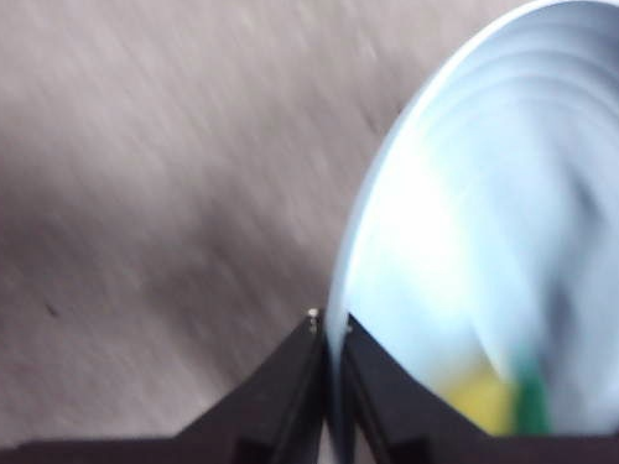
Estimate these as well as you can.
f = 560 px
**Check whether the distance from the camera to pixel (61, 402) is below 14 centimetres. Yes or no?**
no

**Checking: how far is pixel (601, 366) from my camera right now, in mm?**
I'd estimate 192 millimetres.

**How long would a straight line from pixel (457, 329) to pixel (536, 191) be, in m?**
~0.055 metres

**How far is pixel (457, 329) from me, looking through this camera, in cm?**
The depth is 16.8 centimetres.

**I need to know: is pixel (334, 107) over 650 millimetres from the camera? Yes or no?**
no

